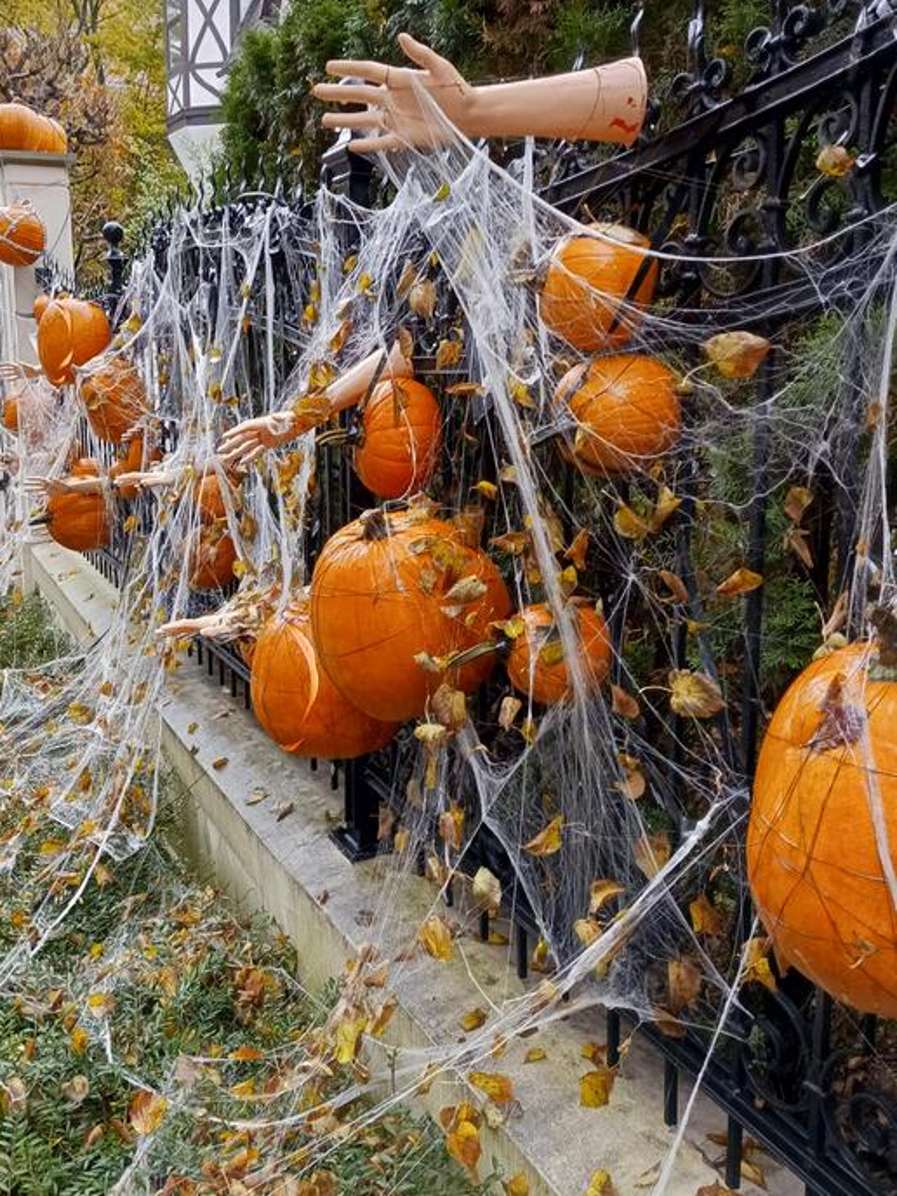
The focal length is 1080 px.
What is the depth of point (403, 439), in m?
2.564
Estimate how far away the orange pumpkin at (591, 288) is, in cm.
191.9
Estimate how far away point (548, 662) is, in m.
2.092
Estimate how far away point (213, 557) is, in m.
4.141
